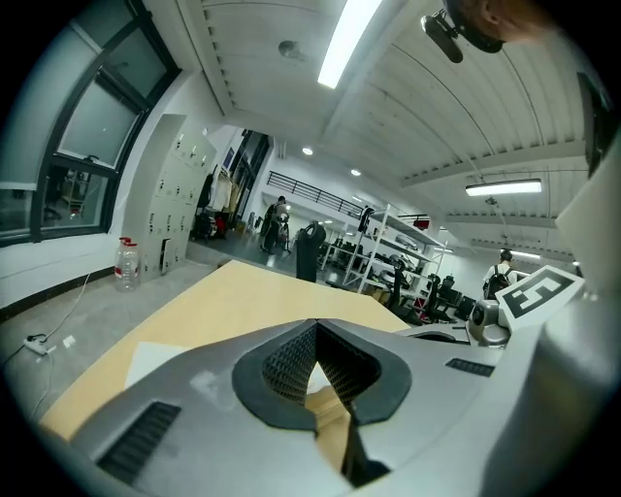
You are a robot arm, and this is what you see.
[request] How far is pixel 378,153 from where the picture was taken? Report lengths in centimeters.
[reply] ~219.5cm
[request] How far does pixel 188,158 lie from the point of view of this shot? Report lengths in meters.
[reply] ~1.226m
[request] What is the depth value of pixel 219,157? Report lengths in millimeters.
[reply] ~2429mm
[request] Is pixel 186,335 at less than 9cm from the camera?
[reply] no
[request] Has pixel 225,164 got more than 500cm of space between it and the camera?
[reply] no
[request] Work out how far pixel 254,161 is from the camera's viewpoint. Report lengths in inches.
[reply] ~167.0in
